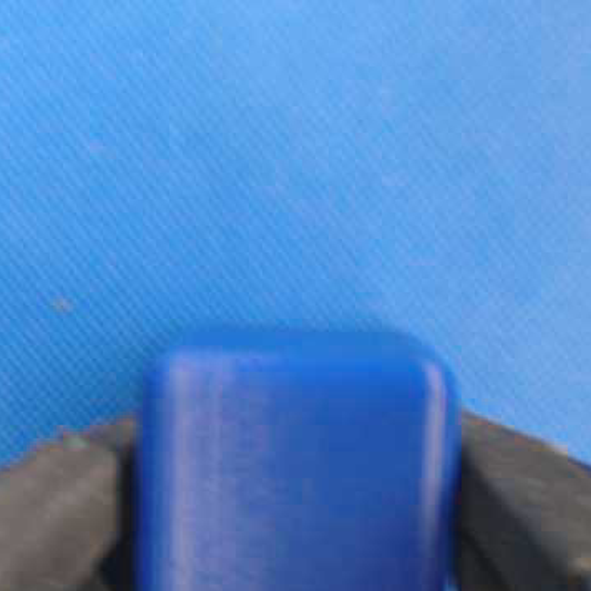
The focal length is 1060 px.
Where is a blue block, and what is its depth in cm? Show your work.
Location: (294, 500)
Edge pixels: (137, 498), (452, 506)
Apparent size = sqrt((452 - 137)^2 + (506 - 498)^2) = 315 px
Actual size: about 3.8 cm
Distance = focal length * actual size / apparent size = 1060 * 3.8 / 315 = 12.8 cm
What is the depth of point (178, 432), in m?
0.125
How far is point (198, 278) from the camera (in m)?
0.158
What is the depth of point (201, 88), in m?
0.153
